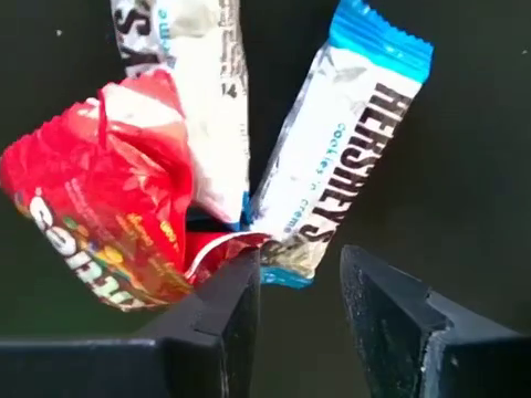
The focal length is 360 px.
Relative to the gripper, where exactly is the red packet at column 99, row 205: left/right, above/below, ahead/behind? The move is 2.0 inches to the left, 1.0 inches up and 0.8 inches back.
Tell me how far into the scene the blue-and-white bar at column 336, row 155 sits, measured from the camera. Close to 3.7 inches.
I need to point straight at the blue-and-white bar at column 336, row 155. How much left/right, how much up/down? Slide 0.3 inches to the right and 1.3 inches up.
